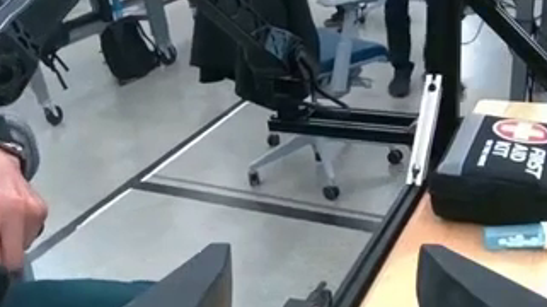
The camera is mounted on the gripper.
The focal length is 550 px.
sensor-to-point at (317, 198) distance:
7.6 ft.
range to the point at (314, 244):
6.6 ft.
the point at (172, 82) camera distance:
13.3 ft.
the point at (167, 253) camera range:
6.9 ft.
true distance the point at (172, 82) to the point at (213, 260):
13.3 ft.
